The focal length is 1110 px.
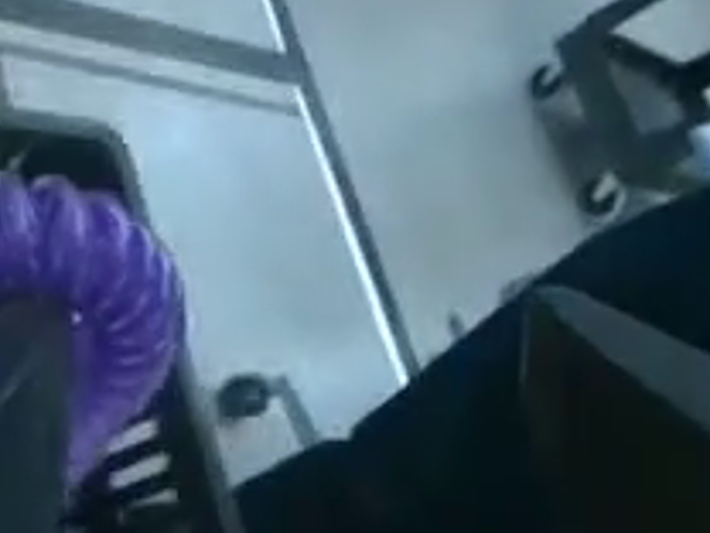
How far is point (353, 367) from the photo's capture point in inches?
70.49

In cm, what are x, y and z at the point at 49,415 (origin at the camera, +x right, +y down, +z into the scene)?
(-2.5, 1.2, 9.1)

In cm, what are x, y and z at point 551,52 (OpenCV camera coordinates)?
(53.3, -59.4, 310.0)

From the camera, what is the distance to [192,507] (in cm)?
21.6

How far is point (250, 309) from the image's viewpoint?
1.649 metres

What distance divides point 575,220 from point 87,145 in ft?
8.429

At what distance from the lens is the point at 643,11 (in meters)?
3.007

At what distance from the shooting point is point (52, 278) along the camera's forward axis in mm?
117

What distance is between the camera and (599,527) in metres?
0.096

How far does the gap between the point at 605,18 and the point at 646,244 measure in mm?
2197

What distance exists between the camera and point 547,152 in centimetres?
277.8

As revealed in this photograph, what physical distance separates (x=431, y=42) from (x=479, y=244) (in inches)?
21.04

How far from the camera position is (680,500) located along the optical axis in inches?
3.31

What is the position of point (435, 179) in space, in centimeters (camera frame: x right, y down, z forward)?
(15.5, -18.1, 228.2)

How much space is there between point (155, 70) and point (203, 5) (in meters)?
0.236

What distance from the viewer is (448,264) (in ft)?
7.102

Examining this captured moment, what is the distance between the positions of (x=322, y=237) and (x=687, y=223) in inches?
46.95
